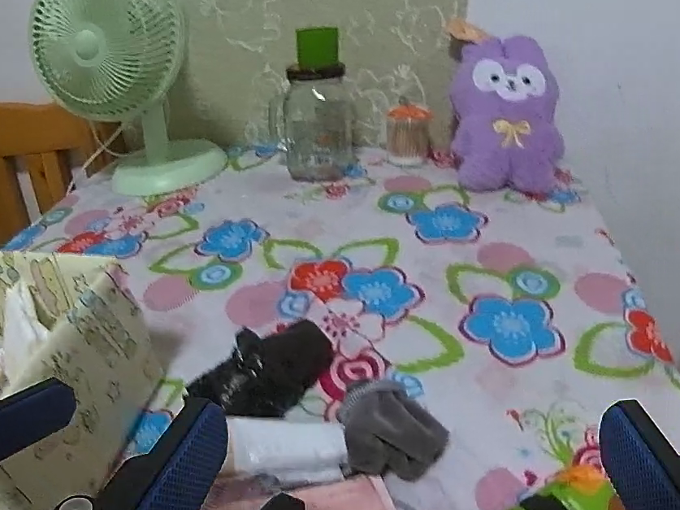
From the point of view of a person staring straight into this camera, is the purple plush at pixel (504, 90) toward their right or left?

left

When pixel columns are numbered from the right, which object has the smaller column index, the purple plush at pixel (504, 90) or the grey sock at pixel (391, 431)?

the purple plush

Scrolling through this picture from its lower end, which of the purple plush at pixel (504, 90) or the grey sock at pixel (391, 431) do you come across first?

the grey sock

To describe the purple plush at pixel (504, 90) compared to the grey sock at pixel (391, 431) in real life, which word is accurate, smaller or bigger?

bigger

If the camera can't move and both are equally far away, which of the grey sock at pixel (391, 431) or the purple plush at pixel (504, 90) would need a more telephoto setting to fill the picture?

the grey sock

